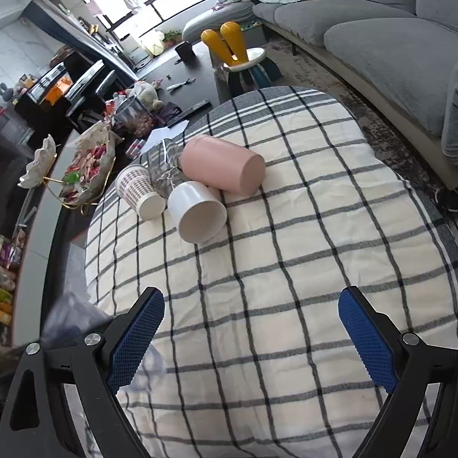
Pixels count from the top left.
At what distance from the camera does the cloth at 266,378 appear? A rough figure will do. Approx. 21 cm.
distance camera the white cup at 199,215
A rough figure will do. Approx. 29 cm.
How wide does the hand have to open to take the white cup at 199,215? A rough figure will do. Approx. 8 cm.
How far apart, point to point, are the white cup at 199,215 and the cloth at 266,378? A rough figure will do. Approx. 20 cm.
